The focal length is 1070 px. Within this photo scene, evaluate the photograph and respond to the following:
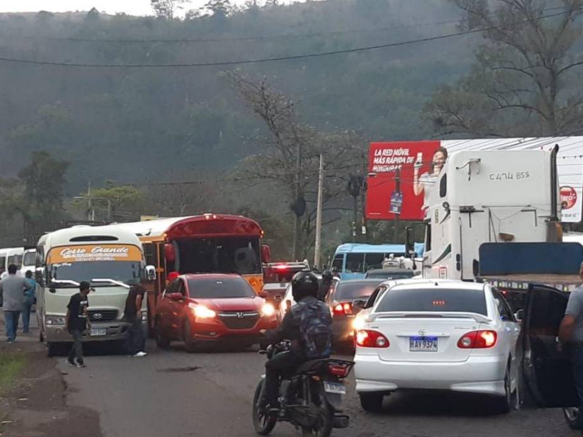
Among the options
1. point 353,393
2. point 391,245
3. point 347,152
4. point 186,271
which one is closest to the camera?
point 353,393

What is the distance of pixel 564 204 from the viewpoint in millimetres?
47547

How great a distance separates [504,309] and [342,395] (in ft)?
12.3

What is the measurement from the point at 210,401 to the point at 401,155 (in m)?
42.4

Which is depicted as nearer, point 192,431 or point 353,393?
point 192,431

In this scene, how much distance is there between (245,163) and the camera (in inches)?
2786

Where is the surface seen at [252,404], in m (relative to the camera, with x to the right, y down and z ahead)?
(-0.50, 2.38, 13.72)

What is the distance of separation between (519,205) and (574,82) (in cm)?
3685

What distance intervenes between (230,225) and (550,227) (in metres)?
8.33

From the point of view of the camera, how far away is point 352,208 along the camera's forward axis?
71.0 m

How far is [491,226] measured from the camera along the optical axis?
73.0 ft

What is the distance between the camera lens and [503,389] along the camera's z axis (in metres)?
12.2

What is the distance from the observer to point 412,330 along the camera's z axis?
12.1 metres

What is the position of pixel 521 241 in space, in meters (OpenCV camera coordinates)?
(4.72, 0.47, 22.15)

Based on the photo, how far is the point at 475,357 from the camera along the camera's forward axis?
12.0 m

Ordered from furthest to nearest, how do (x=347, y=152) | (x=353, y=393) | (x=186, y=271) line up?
(x=347, y=152) → (x=186, y=271) → (x=353, y=393)

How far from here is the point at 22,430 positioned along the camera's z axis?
39.2ft

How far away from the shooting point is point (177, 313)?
2237cm

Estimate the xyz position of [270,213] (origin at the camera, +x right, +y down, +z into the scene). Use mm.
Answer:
(-1400, -301, 71236)

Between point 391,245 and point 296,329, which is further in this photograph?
point 391,245

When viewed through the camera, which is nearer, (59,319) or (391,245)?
(59,319)

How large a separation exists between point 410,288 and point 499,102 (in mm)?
45756

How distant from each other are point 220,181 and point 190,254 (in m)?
46.8
